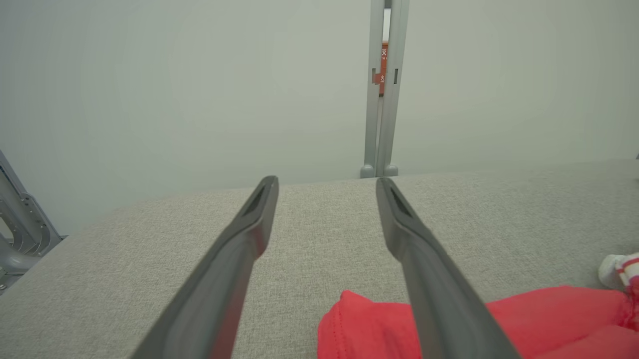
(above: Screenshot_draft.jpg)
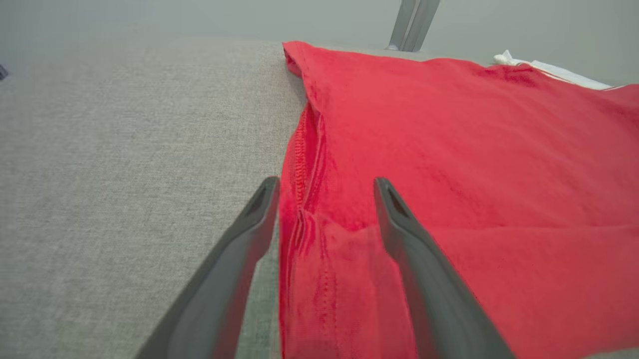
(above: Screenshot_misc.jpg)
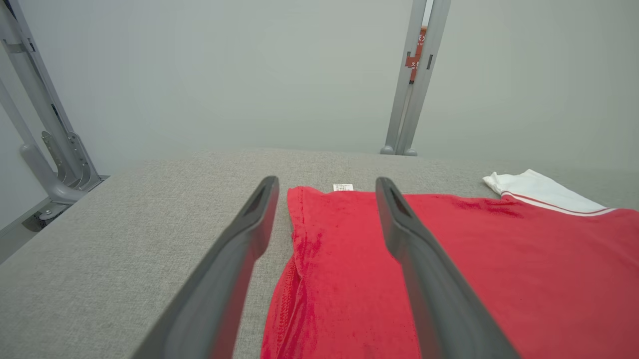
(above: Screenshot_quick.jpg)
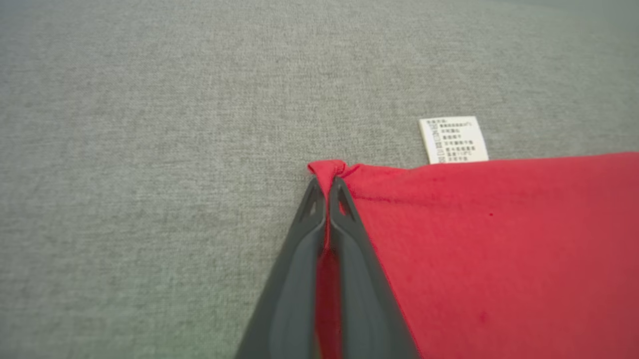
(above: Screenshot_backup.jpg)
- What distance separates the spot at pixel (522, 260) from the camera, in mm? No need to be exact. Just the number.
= 85
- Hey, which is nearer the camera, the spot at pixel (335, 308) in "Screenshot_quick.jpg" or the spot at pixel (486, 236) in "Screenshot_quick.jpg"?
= spot at pixel (335, 308) in "Screenshot_quick.jpg"
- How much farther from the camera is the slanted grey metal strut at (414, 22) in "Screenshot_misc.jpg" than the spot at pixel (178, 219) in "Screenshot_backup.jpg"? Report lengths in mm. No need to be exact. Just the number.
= 445
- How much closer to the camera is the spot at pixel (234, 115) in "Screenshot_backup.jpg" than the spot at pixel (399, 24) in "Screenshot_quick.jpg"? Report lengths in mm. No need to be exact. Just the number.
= 460
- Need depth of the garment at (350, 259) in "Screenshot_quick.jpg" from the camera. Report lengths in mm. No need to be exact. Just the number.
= 223
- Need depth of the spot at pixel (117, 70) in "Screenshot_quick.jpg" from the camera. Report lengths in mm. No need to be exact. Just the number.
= 638
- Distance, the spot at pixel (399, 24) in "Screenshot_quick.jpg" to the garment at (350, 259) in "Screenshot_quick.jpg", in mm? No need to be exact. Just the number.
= 567
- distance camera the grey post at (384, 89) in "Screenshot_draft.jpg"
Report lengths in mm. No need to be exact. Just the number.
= 610
